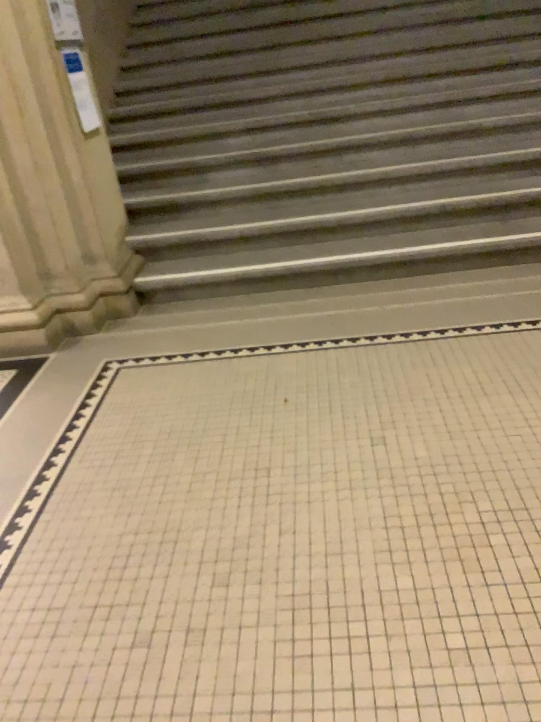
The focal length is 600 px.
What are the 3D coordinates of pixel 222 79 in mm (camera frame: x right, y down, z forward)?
(-357, -2096, 4625)

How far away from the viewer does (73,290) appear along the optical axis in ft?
10.7

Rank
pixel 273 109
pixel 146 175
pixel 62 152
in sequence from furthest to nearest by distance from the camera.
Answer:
pixel 273 109 → pixel 146 175 → pixel 62 152

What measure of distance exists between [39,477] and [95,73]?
2.57 meters

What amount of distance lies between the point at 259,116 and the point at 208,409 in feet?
9.06

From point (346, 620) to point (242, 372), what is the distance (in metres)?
1.35

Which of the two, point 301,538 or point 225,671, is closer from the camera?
point 225,671

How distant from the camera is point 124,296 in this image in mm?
3455

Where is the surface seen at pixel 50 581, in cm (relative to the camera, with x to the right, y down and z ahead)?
(-62, 65, 173)

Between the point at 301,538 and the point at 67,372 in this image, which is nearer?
the point at 301,538

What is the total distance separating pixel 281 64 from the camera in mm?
4621

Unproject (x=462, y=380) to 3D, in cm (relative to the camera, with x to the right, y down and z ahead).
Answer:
(75, 11, 236)

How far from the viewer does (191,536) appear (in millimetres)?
1810

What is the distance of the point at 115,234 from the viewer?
11.4 feet

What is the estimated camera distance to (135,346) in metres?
3.08

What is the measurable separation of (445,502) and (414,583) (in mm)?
321

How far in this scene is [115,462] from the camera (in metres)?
2.19

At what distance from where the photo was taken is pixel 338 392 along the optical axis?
243cm

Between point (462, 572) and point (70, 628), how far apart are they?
102cm

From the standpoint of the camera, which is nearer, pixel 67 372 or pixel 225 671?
pixel 225 671

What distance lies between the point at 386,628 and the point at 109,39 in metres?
4.66

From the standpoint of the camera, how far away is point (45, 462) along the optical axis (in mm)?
2242

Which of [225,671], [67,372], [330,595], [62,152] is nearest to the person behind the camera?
[225,671]
